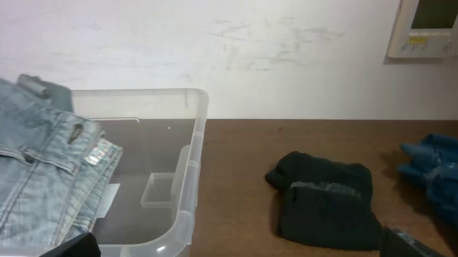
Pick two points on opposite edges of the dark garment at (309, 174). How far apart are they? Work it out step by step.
Actual size ≈ 13.5 cm
Edge pixels: (274, 169), (371, 183)
Apparent size = √((371 - 274)² + (183 - 169)²) = 98 px
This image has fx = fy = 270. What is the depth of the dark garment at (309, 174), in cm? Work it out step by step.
Distance from the camera = focal length · actual size / apparent size = 270 · 13.5 / 98 = 37.2 cm
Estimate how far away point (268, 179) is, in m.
0.414
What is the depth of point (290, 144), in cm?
52.3
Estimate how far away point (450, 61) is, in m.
0.575
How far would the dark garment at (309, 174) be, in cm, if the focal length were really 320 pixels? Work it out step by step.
Distance from the camera = focal length · actual size / apparent size = 320 · 13.5 / 98 = 44.1 cm
